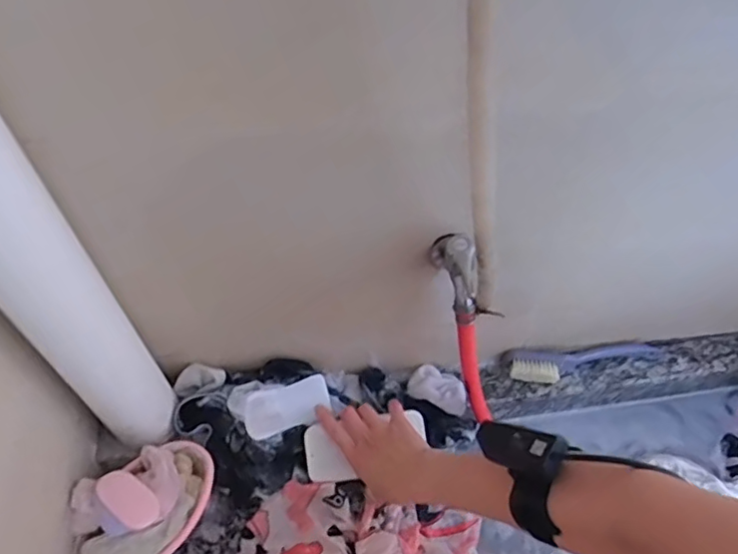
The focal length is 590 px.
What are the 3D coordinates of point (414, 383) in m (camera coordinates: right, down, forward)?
(0.059, 0.136, 0.739)

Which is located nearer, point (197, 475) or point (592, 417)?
point (197, 475)

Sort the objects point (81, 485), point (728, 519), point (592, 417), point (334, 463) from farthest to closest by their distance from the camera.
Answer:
point (592, 417) > point (334, 463) > point (81, 485) > point (728, 519)

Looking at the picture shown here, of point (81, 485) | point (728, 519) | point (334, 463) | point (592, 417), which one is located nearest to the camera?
point (728, 519)

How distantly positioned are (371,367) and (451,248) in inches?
10.18

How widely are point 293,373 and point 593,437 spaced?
1.464 ft

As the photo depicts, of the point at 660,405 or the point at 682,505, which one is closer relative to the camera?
the point at 682,505

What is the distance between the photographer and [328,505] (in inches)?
25.44

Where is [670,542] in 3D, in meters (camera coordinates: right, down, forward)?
(0.187, 0.165, 0.339)

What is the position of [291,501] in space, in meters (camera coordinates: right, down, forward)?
(-0.085, 0.251, 0.652)

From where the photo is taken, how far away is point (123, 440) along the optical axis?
66.2 centimetres

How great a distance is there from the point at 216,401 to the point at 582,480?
434 mm

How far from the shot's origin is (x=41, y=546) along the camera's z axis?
0.55 m

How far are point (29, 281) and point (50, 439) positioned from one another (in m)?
0.19

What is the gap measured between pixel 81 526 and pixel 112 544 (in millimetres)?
42

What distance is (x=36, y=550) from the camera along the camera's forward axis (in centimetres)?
54.1

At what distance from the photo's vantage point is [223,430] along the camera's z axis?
680 millimetres

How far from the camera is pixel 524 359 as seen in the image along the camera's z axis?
0.76 metres

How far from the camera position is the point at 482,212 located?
429 millimetres

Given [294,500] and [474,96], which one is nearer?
[474,96]

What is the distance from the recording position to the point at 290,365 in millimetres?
710

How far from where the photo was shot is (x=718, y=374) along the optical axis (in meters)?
0.78
